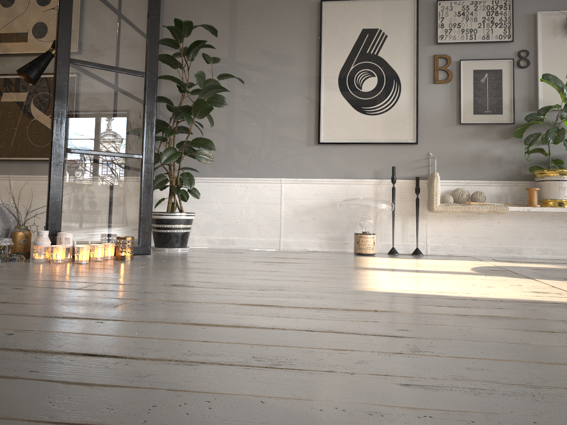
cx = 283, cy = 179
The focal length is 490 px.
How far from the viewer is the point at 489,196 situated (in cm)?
388

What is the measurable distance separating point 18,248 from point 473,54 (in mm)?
3587

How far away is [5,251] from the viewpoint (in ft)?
9.16

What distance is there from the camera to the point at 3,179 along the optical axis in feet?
14.7

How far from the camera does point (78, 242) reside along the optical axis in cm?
300

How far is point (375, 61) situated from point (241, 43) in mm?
1164

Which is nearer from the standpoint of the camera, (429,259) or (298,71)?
(429,259)

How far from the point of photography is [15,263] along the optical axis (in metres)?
2.68

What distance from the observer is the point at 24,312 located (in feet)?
4.73

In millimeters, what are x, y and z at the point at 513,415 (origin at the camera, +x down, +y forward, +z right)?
(369, 765, 359)

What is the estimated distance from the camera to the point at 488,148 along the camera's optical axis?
154 inches

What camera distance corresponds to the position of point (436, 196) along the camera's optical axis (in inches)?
143

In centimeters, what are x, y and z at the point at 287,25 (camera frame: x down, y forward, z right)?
(-132, 422, 3)

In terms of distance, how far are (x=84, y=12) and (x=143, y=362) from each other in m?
2.70

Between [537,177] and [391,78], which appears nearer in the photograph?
[537,177]

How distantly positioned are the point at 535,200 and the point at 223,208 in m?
2.43

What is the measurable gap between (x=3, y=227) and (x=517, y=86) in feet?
12.6

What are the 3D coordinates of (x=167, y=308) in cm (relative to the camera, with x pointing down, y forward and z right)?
(41, 155, -37)

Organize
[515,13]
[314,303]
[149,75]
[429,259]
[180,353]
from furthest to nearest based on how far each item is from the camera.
[515,13] > [429,259] > [149,75] > [314,303] > [180,353]

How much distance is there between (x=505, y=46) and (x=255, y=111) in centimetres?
210

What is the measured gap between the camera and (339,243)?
13.1ft

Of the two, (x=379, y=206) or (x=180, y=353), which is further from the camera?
(x=379, y=206)

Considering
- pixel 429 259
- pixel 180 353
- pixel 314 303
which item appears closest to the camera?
pixel 180 353
